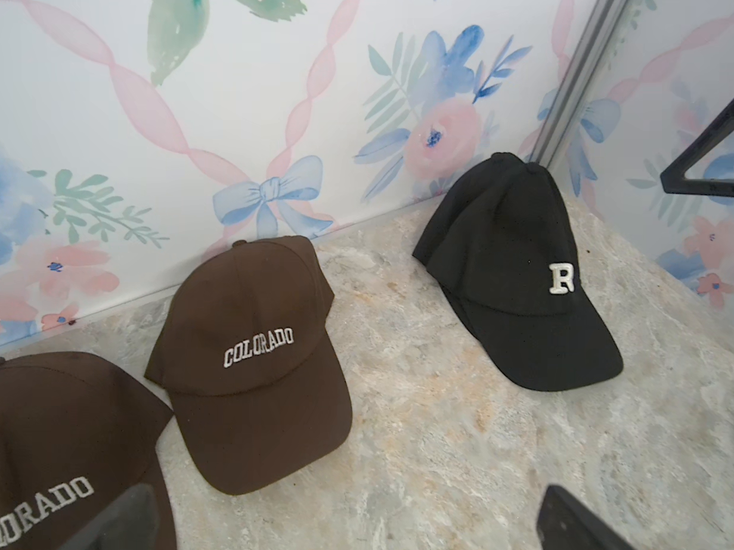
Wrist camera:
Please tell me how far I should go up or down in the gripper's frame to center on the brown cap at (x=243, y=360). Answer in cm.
down by 14.8 centimeters
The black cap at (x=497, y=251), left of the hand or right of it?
right
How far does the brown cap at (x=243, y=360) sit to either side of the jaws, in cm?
left by 9.7 centimeters
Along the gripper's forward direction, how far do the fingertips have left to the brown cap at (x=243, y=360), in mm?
235 millimeters
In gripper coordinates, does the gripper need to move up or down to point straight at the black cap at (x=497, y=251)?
down
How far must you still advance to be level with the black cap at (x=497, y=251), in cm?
35.4 centimeters
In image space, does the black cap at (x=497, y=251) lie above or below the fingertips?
above
